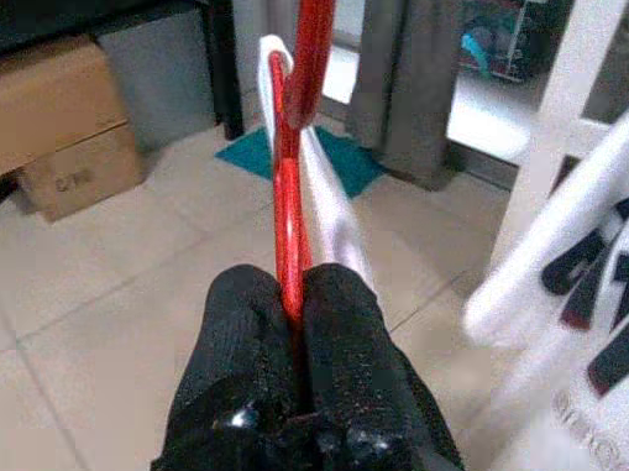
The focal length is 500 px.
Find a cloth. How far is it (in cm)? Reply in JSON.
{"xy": [410, 43], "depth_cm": 110.8}
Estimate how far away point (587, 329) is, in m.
0.32
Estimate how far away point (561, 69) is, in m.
0.72
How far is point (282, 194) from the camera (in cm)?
9.3
